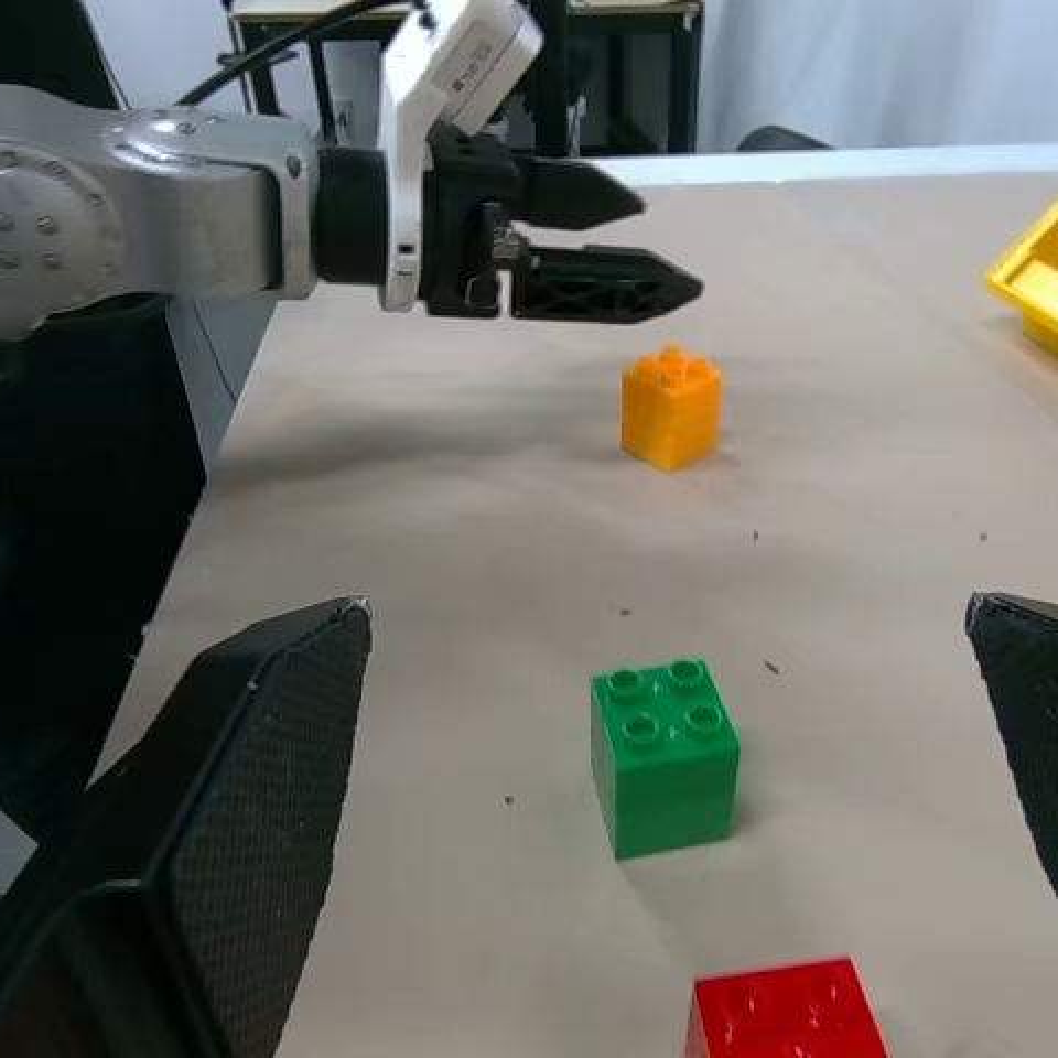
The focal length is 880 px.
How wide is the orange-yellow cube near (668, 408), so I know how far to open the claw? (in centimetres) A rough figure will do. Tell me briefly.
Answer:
To fit around the orange-yellow cube near (668, 408), the fingers should spread 4cm.
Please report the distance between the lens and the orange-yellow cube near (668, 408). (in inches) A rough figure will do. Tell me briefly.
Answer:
In this image, the depth of the orange-yellow cube near (668, 408) is roughly 14in.
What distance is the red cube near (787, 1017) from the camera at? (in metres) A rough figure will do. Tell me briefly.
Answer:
In this image, the depth of the red cube near (787, 1017) is roughly 0.15m.
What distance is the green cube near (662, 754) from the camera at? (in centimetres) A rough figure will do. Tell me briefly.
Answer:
The green cube near (662, 754) lies at roughly 20cm from the camera.
